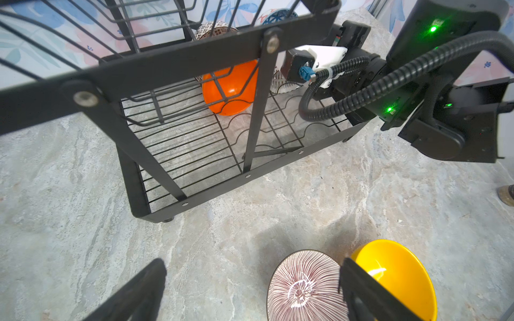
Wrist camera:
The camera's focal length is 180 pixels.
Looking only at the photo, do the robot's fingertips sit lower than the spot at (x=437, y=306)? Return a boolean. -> false
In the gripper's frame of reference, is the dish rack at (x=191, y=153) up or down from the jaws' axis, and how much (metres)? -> 0.045 down
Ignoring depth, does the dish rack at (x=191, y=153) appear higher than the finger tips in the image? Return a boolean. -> true
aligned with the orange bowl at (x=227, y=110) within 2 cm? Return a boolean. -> false
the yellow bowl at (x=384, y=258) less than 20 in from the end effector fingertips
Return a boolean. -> true
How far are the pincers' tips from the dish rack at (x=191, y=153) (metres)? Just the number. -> 0.273
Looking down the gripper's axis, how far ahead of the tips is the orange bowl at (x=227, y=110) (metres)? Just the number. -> 0.302
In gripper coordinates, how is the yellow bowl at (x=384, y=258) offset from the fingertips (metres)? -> 0.198 right, then 0.149 down, then 0.117 forward
